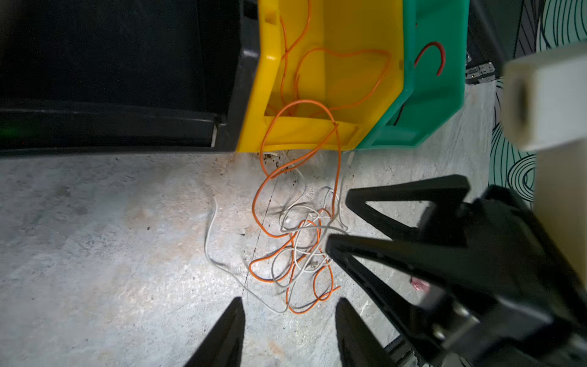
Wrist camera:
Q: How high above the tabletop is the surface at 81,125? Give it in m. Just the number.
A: 0.039
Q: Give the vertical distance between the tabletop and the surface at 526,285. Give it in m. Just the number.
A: 0.156
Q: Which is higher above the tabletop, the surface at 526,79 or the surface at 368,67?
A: surface at 526,79
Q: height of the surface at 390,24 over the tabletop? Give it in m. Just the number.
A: 0.073
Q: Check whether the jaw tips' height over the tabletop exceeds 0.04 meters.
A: Yes
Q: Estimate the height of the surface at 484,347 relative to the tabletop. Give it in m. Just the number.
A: 0.148
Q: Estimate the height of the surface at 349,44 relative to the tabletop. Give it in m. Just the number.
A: 0.034
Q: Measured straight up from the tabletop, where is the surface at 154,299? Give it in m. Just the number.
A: 0.000
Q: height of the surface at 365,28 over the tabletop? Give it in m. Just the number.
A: 0.051
